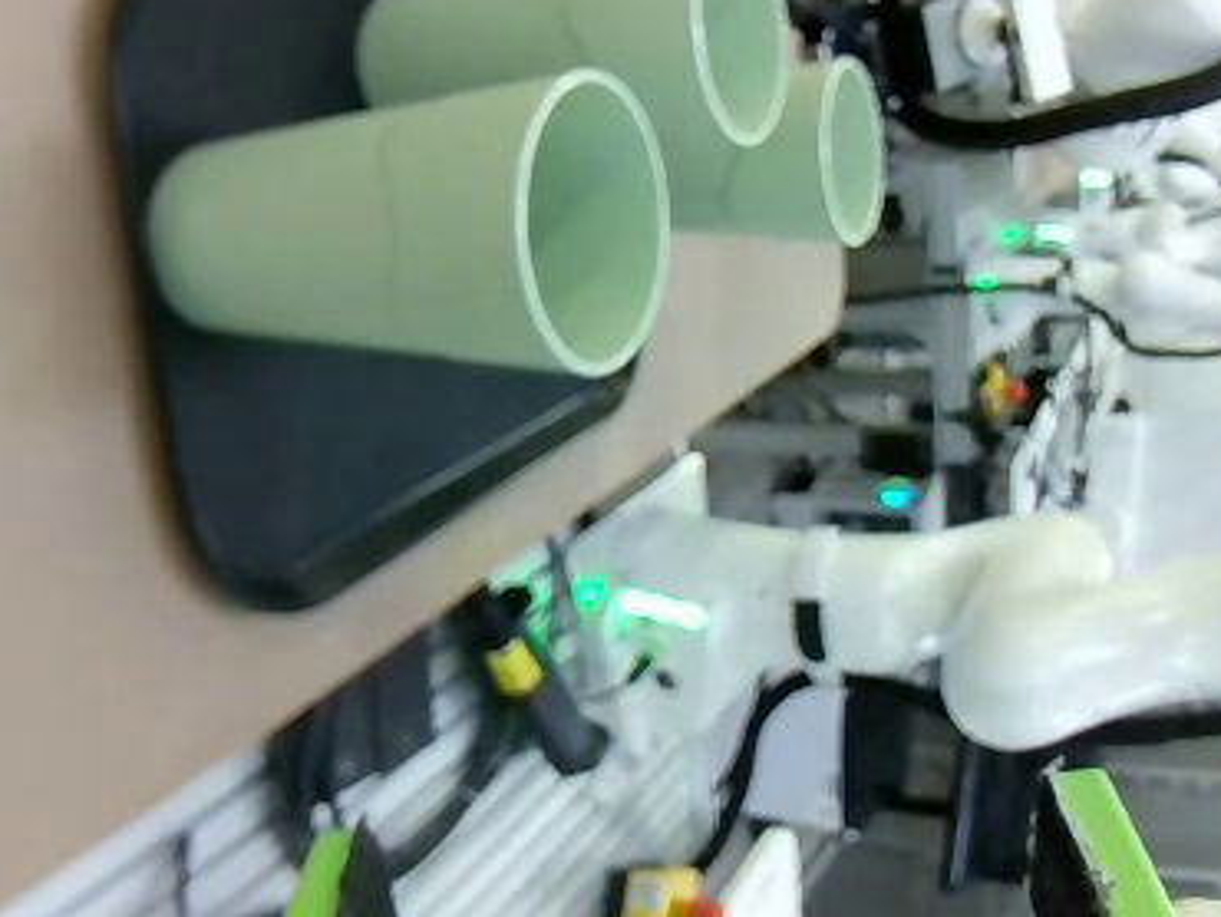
Q1. How wide do my fingers need to spread to hold the cup near (480, 229) (centimeters)? Answer in a sentence.
A1. I'd say 7.1 cm.

